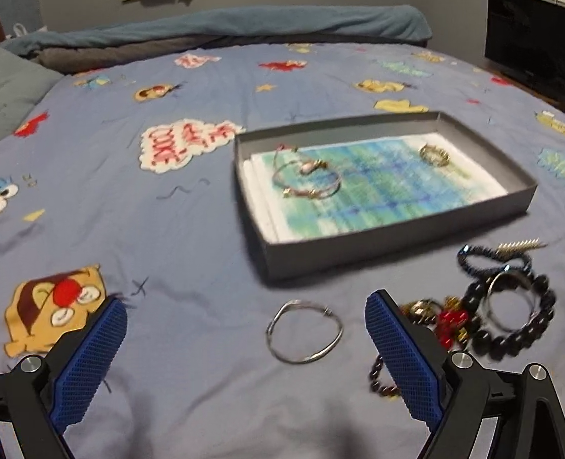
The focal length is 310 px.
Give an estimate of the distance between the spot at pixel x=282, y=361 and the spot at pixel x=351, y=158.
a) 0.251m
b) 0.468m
a
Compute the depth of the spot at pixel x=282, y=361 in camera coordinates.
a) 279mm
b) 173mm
b
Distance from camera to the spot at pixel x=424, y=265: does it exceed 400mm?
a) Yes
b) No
b
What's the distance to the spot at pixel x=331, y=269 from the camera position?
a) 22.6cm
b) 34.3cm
a
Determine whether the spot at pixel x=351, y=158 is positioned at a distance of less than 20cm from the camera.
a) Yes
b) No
b
